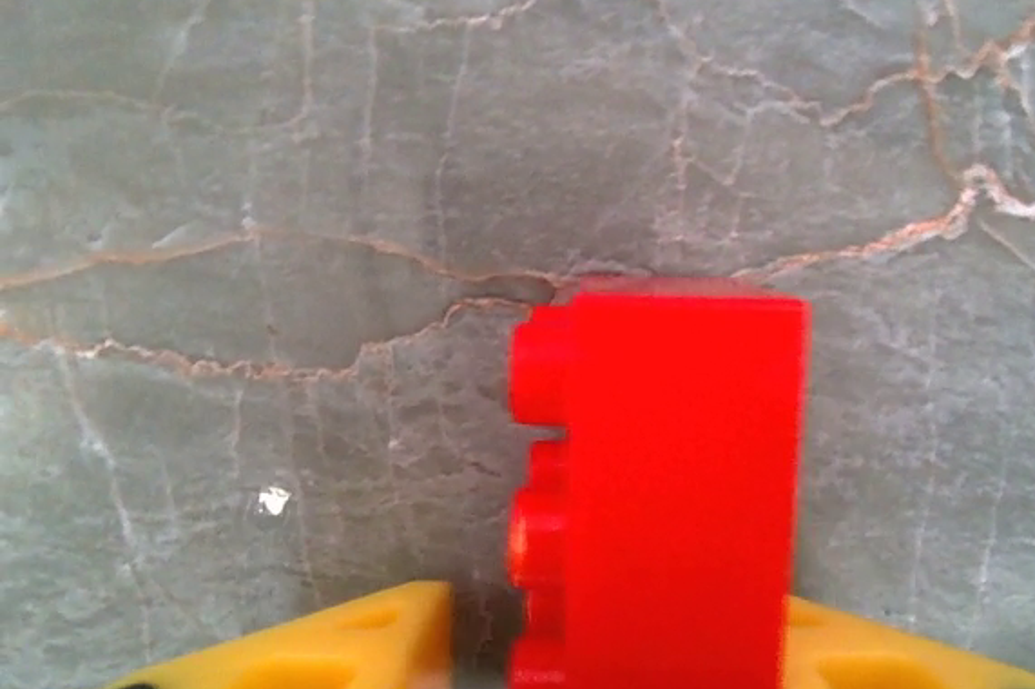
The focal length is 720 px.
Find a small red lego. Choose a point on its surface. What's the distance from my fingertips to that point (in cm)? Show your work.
Where the fingertips would meet: pixel (580, 615), depth ≈ 9.4 cm
Small red lego: pixel (649, 541), depth ≈ 5.9 cm
Forward = object depth - fingertip depth = 5.9 - 9.4 = -3.5 cm
Right of the fingertips ≈ 0.5 cm
Down from the fingertips ≈ -1.9 cm
Straight-line distance = √(forward² + right² + down²) = √((-3.5)² + 0.5² + (-1.9)²) = 4.0 cm
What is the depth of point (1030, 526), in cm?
9.6
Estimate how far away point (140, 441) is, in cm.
8.8
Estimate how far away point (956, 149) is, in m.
0.088
